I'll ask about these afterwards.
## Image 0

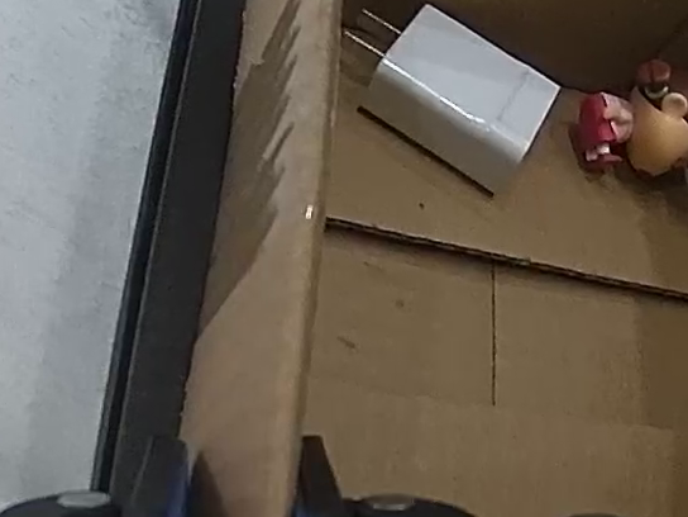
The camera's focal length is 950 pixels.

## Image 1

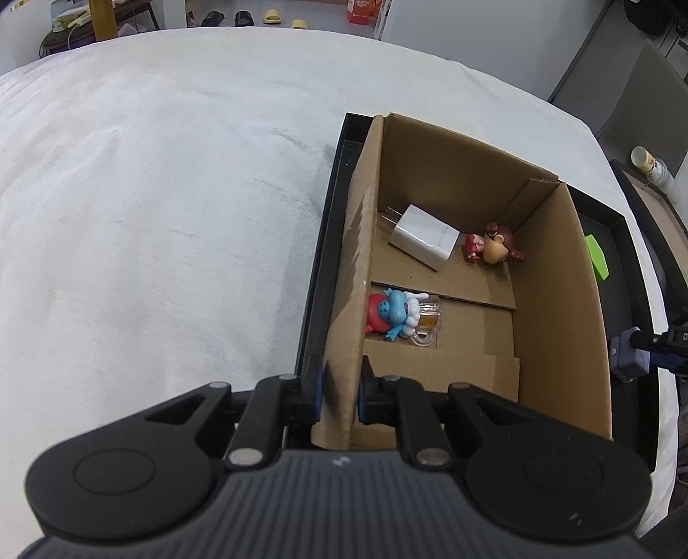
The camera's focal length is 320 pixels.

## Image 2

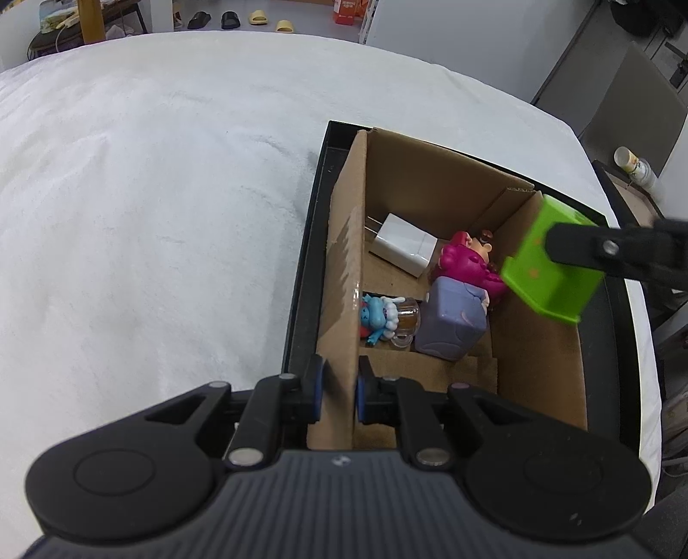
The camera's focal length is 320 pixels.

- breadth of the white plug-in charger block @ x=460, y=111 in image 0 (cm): 4.7
